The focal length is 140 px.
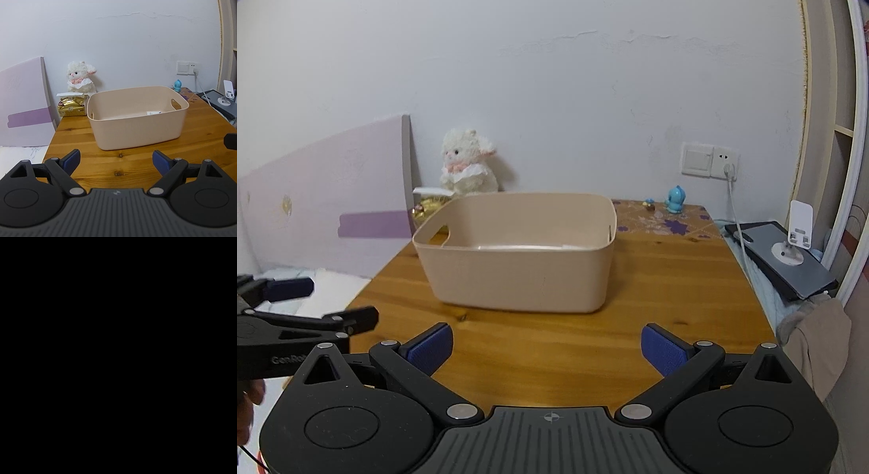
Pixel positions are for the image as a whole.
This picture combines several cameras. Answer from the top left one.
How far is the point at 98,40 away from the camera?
0.621 meters

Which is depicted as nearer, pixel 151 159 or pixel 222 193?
pixel 222 193

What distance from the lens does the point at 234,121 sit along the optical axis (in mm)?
543

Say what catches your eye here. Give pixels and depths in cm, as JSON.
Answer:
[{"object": "lamb", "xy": [80, 77], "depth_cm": 61.3}, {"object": "bin", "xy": [140, 135], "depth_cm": 35.1}]

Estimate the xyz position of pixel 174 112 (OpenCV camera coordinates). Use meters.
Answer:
(0.141, -0.015, 0.326)

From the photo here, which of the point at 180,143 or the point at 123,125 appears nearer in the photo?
the point at 123,125

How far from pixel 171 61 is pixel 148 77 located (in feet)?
0.588

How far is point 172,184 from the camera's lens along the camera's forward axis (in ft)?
0.212

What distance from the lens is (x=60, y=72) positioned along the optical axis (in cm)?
68.8

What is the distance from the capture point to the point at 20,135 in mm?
728

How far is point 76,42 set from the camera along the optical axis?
61.3cm

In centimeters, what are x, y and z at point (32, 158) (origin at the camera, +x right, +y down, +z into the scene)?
(-51.5, 24.0, 68.1)

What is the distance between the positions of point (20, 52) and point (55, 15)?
0.300 m

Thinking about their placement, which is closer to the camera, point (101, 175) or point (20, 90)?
point (101, 175)

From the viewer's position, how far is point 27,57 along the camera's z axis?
603 millimetres

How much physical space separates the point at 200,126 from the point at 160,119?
234mm

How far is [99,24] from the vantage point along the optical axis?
57.3 cm

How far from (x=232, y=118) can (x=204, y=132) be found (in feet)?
1.148
